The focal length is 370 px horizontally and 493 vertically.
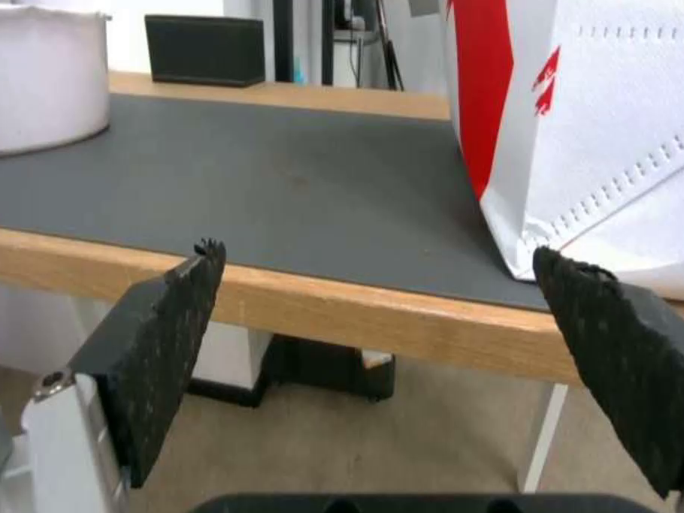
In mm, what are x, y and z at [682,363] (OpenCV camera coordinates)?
(68, 16, 72)

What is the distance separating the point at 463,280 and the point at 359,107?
0.451 metres

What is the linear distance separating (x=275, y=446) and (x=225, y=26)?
2.815ft

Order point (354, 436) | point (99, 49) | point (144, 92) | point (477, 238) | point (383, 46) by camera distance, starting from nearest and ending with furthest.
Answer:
point (477, 238) → point (99, 49) → point (144, 92) → point (354, 436) → point (383, 46)

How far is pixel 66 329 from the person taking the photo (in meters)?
1.195

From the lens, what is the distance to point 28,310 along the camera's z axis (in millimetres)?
1209

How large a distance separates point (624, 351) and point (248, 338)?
1122mm

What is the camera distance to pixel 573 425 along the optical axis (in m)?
1.193

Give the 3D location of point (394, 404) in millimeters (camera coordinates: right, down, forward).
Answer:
(178, 376, 1236)

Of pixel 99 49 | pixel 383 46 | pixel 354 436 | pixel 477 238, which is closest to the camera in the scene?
pixel 477 238

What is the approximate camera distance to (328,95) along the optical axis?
2.357 feet

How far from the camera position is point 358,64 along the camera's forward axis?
75.79 inches

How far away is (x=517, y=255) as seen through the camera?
0.692ft

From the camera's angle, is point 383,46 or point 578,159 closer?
point 578,159

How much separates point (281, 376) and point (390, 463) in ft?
1.406

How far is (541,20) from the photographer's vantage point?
0.572 ft

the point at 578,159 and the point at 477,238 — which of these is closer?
the point at 578,159

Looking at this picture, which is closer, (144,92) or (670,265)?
(670,265)

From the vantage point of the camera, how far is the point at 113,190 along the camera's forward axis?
1.065ft

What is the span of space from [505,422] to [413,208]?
3.610ft

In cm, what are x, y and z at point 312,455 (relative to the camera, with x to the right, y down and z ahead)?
(-8.6, 44.2, 108.4)

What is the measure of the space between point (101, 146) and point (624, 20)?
1.540 feet

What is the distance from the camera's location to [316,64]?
1521 millimetres
